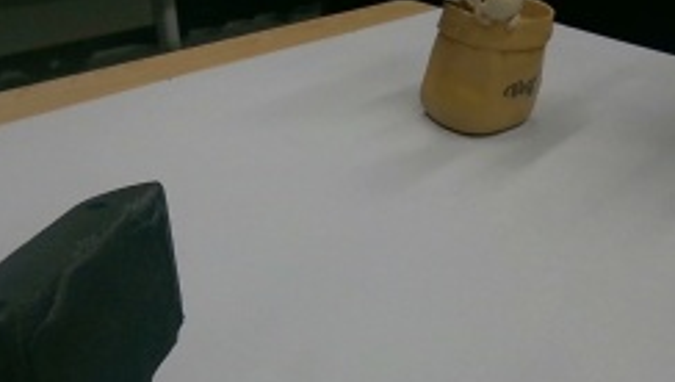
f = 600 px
Is it more than 170mm from the camera to the surface at x=662, y=278?
Answer:
yes
What's the straight distance from the surface at x=626, y=328 over to the surface at x=488, y=95? Use a full sentence.
Answer:
The surface at x=488, y=95 lies at a distance from the surface at x=626, y=328 of about 187mm.
I'd like to know which is nearer the camera: the surface at x=139, y=366 or the surface at x=363, y=347. Use a full sentence.
Answer:
Between the surface at x=139, y=366 and the surface at x=363, y=347, the one closer to the camera is the surface at x=139, y=366.
Would you say the surface at x=488, y=95 lies more than 900mm from where the camera is?
Answer:
no
Estimate how far from the lens the surface at x=626, y=328 is. Use a full sentence.
Answer:
The camera depth at the surface at x=626, y=328 is 251mm.
How distant is the surface at x=662, y=278 from the surface at x=363, y=347? Use a full sentence.
Answer:
In the real scene, the surface at x=363, y=347 and the surface at x=662, y=278 are separated by 158mm, point to point.
Please identify which of the surface at x=344, y=231 and the surface at x=665, y=186 is nearest the camera. Use a full sentence.
Answer:
Looking at the surface at x=344, y=231 and the surface at x=665, y=186, the camera sits closer to the surface at x=344, y=231.
